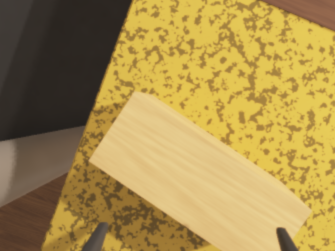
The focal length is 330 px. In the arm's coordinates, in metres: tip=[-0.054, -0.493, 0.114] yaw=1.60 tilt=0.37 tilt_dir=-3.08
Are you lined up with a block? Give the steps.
Block: pixel (200, 182)
Going straight down, the gripper lands at: (193, 201)
Error right in the picture: about 0.004 m
Error up in the picture: about 0.011 m
Picture right, in the arm's axes = (cos(yaw), sin(yaw)) = (cos(1.60), sin(1.60)) = (-0.029, 1.000)
Picture up, in the arm's axes = (-sin(yaw), cos(yaw)) = (-1.000, -0.029)
Move = error right * picture right + error up * picture up = 0.004 * (-0.029, 1.000) + 0.011 * (-1.000, -0.029) = (-0.011, 0.004) m
Target = tip + move = (-0.054, -0.493) + (-0.011, 0.004) = (-0.065, -0.489) m
Length of the move = sqrt((-0.011)^2 + 0.004^2) = 0.012 m
Lined up (within 0.02 m)? 0.012 < 0.02, so yes
